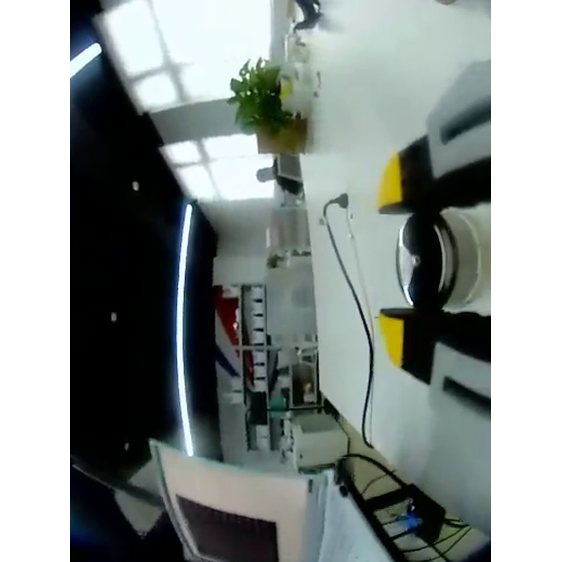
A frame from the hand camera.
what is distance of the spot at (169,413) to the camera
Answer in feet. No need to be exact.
Approx. 10ft

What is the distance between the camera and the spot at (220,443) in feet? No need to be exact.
Approx. 14ft

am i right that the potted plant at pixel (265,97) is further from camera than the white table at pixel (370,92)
Yes

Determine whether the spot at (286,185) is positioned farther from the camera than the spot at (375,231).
Yes

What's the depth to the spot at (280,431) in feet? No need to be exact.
Approx. 14ft

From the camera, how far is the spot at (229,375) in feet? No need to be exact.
Approx. 17ft

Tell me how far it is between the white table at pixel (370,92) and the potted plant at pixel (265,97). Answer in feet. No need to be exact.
Approx. 2ft

